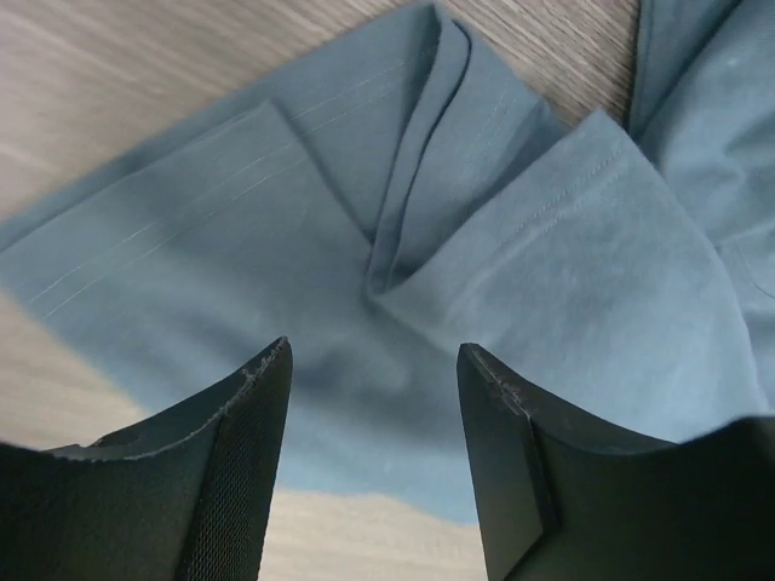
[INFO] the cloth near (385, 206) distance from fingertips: 57 mm
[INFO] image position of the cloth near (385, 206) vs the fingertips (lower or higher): higher
